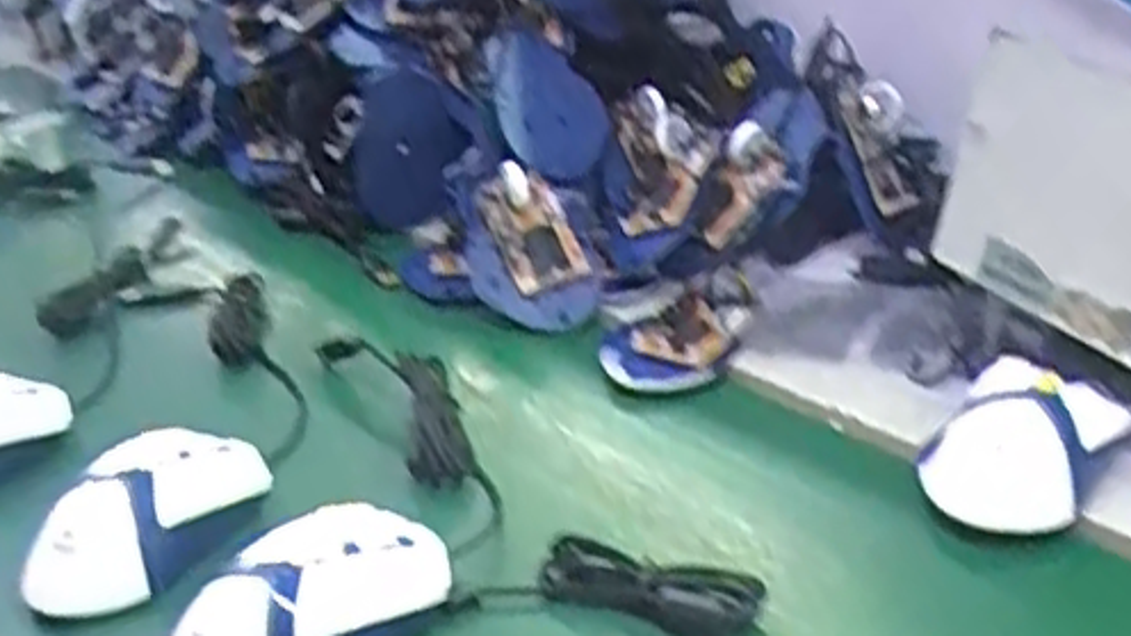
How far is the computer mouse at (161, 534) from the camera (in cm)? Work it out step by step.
Edge pixels: (28, 607), (240, 438)
True size ≈ 12.6 cm
Apparent size = √((240 - 28)² + (607 - 438)²) = 271 px
Focal length ≈ 1280 px
Distance from the camera = focal length × true size / apparent size = 1280 × 12.6 / 271 = 59.5 cm
